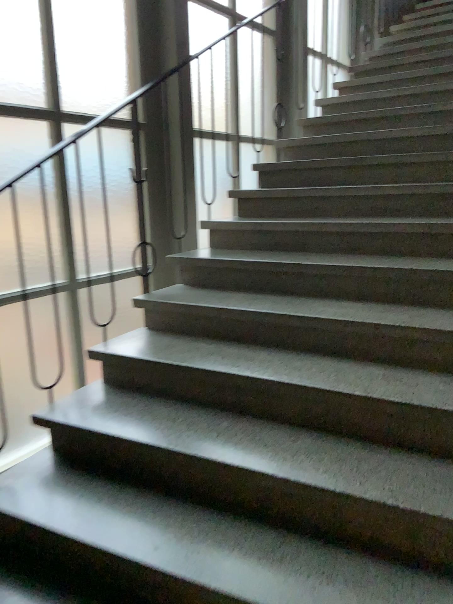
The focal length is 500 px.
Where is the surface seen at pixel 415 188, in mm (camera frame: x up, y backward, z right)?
(548, -2592, 976)

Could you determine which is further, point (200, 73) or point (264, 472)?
point (200, 73)

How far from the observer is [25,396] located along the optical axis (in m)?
2.05

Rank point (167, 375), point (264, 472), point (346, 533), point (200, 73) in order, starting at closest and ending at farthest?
point (346, 533), point (264, 472), point (167, 375), point (200, 73)

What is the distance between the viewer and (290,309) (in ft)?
6.71

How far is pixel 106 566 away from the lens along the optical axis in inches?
54.9

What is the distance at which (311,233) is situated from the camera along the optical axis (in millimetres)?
2576

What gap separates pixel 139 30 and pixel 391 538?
2.81m

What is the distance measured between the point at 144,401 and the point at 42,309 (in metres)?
0.59

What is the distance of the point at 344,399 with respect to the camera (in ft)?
5.38

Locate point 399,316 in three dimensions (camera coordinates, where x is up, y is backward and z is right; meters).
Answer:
(-0.08, -1.89, 0.65)

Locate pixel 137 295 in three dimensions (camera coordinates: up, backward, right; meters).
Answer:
(0.00, -2.85, -0.50)

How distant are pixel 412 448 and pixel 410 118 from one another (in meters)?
2.36

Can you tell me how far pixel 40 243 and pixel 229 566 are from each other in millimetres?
1520

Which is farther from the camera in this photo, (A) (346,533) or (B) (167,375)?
(B) (167,375)

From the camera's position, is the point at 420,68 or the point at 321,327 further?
the point at 420,68

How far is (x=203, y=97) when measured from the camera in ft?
11.2

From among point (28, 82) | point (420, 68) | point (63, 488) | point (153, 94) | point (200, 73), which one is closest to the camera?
point (63, 488)

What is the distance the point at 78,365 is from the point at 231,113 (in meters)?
1.97

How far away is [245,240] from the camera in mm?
2750

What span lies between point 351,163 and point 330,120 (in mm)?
723

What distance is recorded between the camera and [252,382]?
69.8 inches

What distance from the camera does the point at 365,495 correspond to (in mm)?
1342
